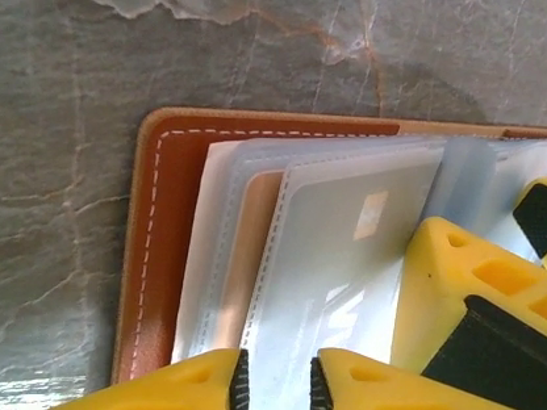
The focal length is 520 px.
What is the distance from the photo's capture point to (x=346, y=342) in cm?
13.5

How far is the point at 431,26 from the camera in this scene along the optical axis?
0.108 meters

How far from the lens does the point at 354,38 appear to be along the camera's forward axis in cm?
9.9

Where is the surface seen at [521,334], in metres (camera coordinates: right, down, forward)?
(0.042, 0.022, 0.087)

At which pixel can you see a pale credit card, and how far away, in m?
(351,245), 0.117 m

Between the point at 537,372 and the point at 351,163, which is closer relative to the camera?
the point at 537,372

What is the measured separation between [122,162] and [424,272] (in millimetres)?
68

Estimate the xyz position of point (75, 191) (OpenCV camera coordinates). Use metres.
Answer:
(-0.032, -0.002, 0.084)

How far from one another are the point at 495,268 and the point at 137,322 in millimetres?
73

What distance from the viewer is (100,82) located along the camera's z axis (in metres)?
0.077

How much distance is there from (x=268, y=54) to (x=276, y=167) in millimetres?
20

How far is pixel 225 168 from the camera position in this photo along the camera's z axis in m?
0.089

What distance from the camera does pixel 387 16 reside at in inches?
3.95

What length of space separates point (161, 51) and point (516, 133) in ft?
0.352

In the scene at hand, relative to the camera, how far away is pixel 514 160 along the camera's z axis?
0.138 m

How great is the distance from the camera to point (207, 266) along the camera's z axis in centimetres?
9.7

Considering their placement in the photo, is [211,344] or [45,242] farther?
[211,344]
